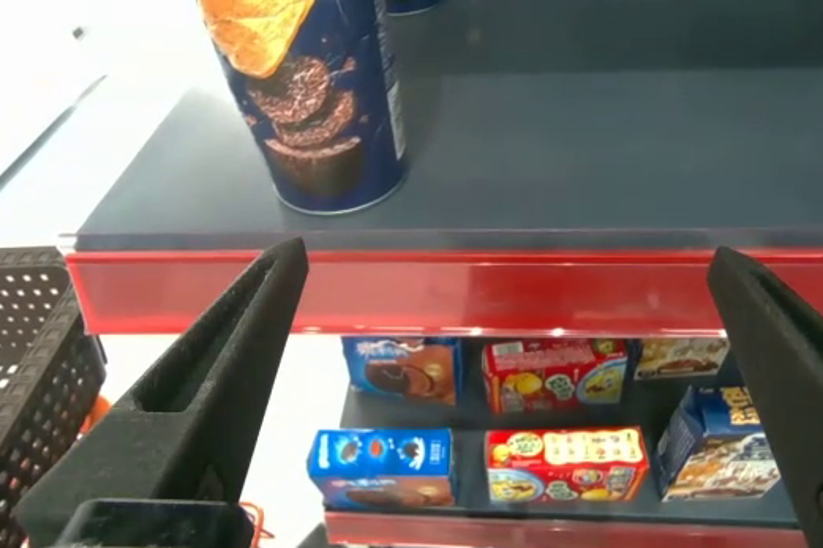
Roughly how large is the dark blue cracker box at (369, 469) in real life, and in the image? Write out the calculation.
Real size ≈ 13.4 cm
Endpoints: (308, 469), (452, 469)
Apparent size = 452 − 308 = 144 px
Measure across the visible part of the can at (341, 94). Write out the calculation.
Real size ≈ 6.0 cm
Endpoints: (242, 111), (396, 85)
Apparent size = √((396 − 242)² + (111 − 85)²) = 156 px
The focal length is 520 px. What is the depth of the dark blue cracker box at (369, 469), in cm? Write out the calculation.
Distance = focal length × real size ÷ apparent size = 520 × 13.4 ÷ 144 = 48.4 cm
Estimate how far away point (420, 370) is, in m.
0.580
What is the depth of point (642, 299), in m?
0.214
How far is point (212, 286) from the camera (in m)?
0.224
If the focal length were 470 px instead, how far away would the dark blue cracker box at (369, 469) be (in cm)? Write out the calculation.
Distance = focal length × real size ÷ apparent size = 470 × 13.4 ÷ 144 = 43.7 cm
